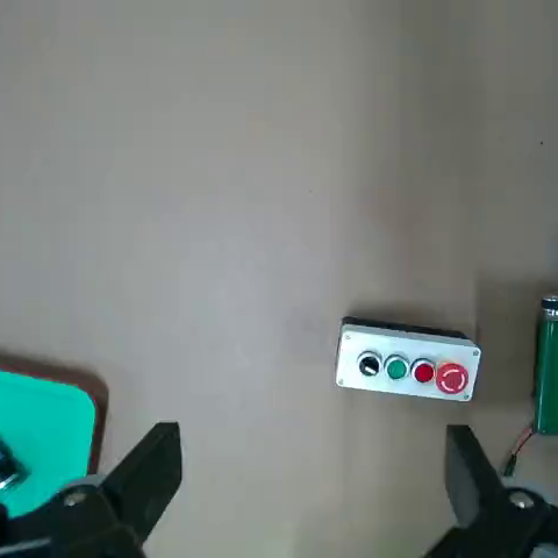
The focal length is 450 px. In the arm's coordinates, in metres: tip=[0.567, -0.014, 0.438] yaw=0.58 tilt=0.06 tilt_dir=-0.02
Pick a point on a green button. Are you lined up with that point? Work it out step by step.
Green button: at (396, 366)
Where the gripper would land: (322, 270)
Gap right in the picture ≈ 0.087 m
Gap up in the picture ≈ -0.108 m
Picture right, in the arm's axes = (cos(yaw), sin(yaw)) = (cos(0.58), sin(0.58)) = (0.836, 0.548)
Picture up, in the arm's axes = (-sin(yaw), cos(yaw)) = (-0.548, 0.836)
Move = gap right × picture right + gap up × picture up = 0.087 × (0.836, 0.548) + (-0.108) × (-0.548, 0.836) = (0.132, -0.043) m
Goal = tip + move = (0.567, -0.014) + (0.132, -0.043) = (0.699, -0.057) m
Length of the move = √(0.132² + (-0.043)²) = 0.139 m
Lined up (within 0.02 m)? 0.139 ≥ 0.02, so no
